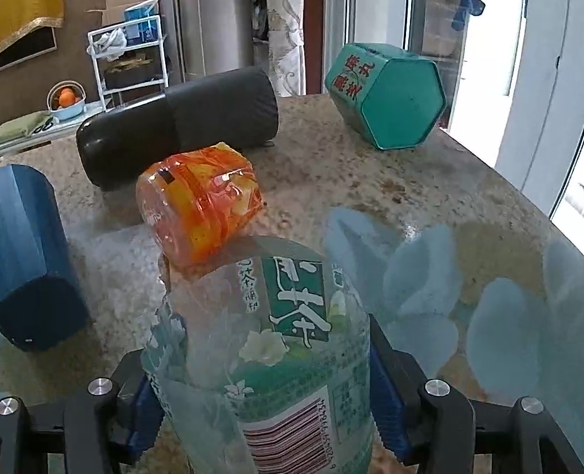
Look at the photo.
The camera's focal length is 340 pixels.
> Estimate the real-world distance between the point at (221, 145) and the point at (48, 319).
14.9 cm
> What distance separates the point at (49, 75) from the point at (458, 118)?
237.5 cm
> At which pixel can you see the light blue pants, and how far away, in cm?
not in the image
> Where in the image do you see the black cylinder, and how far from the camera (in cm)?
(178, 130), 26.4 cm
